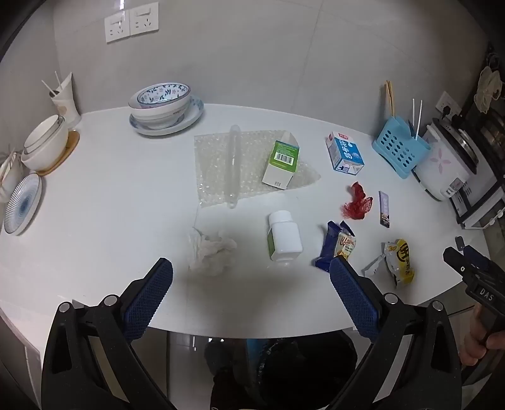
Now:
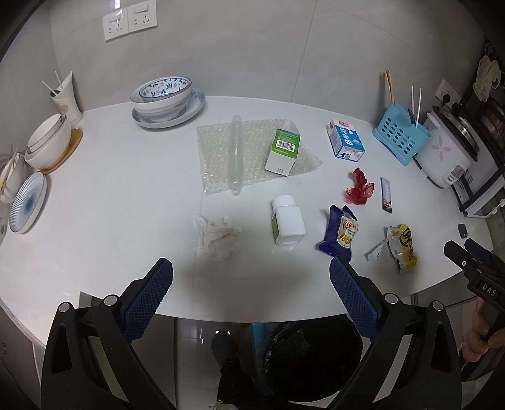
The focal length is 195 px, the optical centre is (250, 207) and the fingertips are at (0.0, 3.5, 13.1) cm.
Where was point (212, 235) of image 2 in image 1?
[206, 250]
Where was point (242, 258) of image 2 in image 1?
[236, 273]
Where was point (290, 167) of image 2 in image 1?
[288, 181]
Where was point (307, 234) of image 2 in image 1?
[304, 251]
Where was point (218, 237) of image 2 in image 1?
[213, 252]
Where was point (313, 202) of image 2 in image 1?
[311, 216]
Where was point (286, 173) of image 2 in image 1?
[284, 187]
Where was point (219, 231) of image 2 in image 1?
[214, 246]
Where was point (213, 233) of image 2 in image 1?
[207, 248]
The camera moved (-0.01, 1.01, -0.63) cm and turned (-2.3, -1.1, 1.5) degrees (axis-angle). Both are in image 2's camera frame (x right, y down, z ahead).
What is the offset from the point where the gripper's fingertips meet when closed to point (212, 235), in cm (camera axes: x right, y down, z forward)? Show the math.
Same point in image 1: (206, 250)
Lens distortion: small
Without the rotation = (206, 250) rotated by (2.3, 1.1, -1.5) degrees = (211, 243)
Parallax in y = 243 − 235 = 8 px, too small to triangulate
Estimated depth ≈ 26.1 cm
Right of the camera ≈ -5.2 cm
Down from the camera ≈ 3.9 cm
From the fingertips = (right, down, depth) − fingertips = (-5.2, 3.9, 26.1) − (0.0, 3.5, 13.1) = (-5.2, 0.4, 13.0) cm
Between the fingers? no
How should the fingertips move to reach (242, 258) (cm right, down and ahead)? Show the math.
Same point in image 1: (236, 273)
Lens distortion: small
Without the rotation = (236, 273) rotated by (2.3, 1.1, -1.5) degrees = (242, 265)
Parallax in y = 265 − 258 = 7 px, too small to triangulate
Estimated depth ≈ 27.8 cm
Right of the camera ≈ -1.2 cm
Down from the camera ≈ 7.5 cm
From the fingertips = (right, down, depth) − fingertips = (-1.2, 7.5, 27.8) − (0.0, 3.5, 13.1) = (-1.2, 4.0, 14.7) cm
Between the fingers? no
